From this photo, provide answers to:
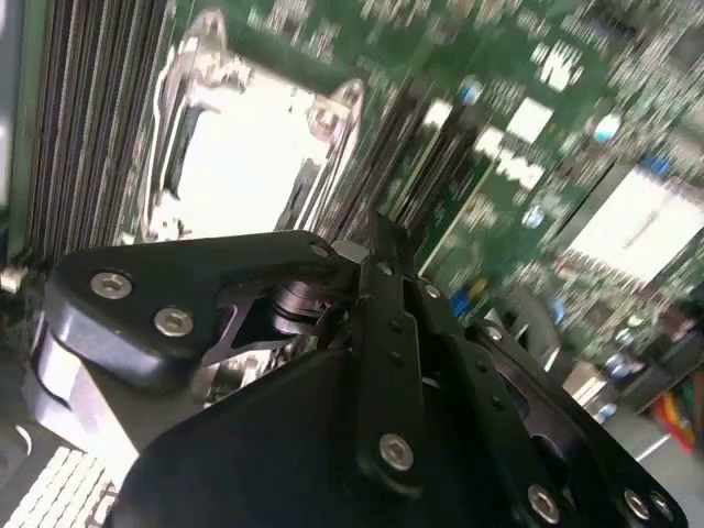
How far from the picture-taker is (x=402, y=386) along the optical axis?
79mm

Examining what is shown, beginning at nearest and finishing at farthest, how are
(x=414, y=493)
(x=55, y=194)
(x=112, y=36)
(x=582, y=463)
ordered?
(x=414, y=493) < (x=582, y=463) < (x=112, y=36) < (x=55, y=194)

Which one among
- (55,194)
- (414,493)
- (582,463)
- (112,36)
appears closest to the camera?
(414,493)

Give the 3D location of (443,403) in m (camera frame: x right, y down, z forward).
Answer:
(0.020, 0.030, 0.091)

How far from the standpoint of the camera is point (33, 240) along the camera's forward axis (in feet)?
0.654

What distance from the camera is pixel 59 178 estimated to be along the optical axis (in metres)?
0.184

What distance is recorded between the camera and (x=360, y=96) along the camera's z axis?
16.5 cm

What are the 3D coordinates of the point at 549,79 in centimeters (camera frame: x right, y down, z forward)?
(7.4, -6.7, 16.1)

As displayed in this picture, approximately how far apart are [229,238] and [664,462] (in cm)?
23.8

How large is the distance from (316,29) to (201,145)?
62mm

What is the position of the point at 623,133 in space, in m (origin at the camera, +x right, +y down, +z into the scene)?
(0.107, -0.050, 0.170)

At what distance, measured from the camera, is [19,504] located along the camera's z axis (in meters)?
0.193

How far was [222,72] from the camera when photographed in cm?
15.8

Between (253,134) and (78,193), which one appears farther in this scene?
(78,193)

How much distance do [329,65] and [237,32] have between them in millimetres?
35

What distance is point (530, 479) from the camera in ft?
0.230

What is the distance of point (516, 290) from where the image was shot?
174 mm

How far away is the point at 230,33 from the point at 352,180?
0.070m

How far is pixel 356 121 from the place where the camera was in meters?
0.169

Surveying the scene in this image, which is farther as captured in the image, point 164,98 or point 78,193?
point 78,193

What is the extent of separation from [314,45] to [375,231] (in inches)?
2.82

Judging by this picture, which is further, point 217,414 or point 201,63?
point 201,63
